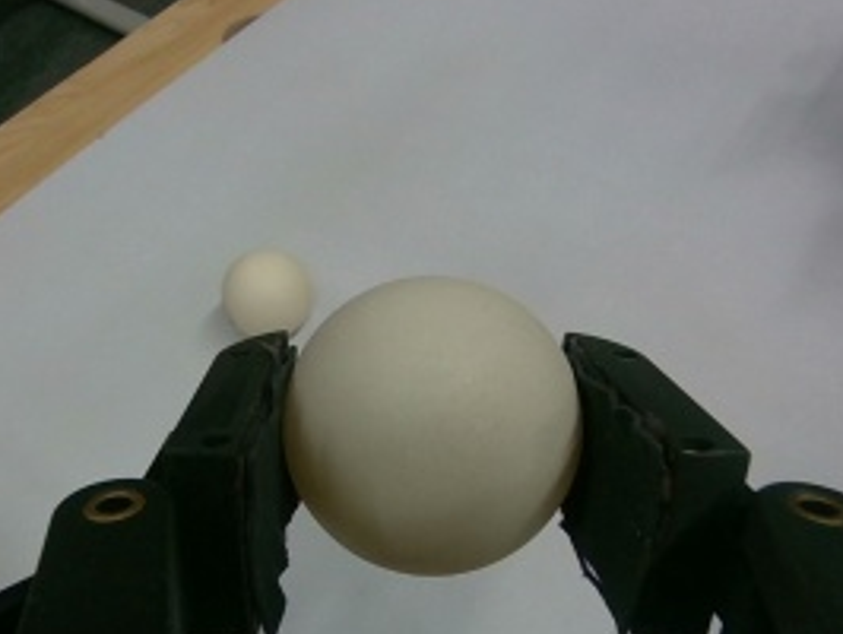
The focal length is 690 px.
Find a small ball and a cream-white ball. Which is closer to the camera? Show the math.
Small ball: pixel (264, 290), depth ~ 29.2 cm
Cream-white ball: pixel (429, 426), depth ~ 8.2 cm
Comparison: 8.2 < 29.2
Answer: cream-white ball
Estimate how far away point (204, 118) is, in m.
0.41
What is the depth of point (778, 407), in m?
0.28
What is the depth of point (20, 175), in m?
0.43
